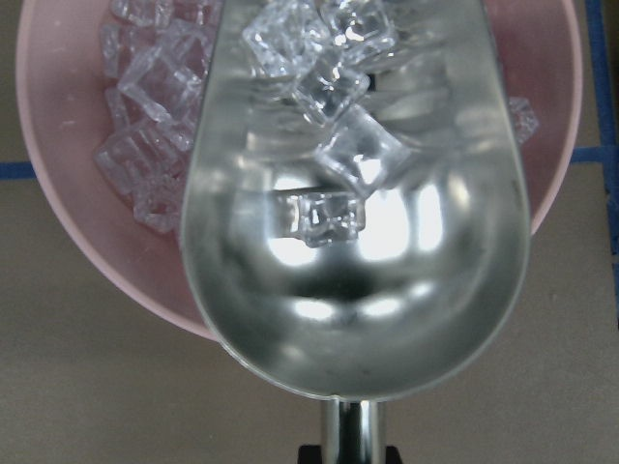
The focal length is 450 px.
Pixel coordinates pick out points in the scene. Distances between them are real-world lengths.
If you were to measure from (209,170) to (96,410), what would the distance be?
0.559 ft

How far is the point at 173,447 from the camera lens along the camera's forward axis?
0.240 metres

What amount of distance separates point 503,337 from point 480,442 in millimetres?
58

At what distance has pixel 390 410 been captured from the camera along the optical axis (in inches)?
9.62

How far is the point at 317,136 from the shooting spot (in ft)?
0.524

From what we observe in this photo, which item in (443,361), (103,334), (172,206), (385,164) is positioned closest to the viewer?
(443,361)

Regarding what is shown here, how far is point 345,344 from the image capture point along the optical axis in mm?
137

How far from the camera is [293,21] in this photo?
159 millimetres

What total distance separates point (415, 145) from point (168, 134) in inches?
4.15

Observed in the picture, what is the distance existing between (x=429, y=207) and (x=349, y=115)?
0.142ft

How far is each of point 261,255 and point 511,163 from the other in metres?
0.089

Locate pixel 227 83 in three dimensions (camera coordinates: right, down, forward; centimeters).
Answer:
(-2.9, -5.1, 15.6)

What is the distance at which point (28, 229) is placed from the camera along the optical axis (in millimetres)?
248

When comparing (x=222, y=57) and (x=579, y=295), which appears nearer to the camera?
(x=222, y=57)

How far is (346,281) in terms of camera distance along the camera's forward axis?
0.482 feet

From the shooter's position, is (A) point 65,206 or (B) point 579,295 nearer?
(A) point 65,206

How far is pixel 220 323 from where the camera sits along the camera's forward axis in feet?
0.437

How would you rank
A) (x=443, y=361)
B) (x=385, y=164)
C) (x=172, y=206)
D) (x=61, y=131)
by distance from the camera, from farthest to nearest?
(x=172, y=206)
(x=61, y=131)
(x=385, y=164)
(x=443, y=361)

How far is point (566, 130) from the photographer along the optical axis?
0.536 ft

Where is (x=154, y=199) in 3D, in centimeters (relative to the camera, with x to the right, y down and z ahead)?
(-6.8, -1.3, 19.5)

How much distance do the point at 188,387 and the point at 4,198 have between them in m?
0.147

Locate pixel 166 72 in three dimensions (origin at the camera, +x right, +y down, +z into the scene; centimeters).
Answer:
(-6.2, -6.8, 19.3)

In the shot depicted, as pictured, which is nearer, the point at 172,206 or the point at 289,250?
the point at 289,250
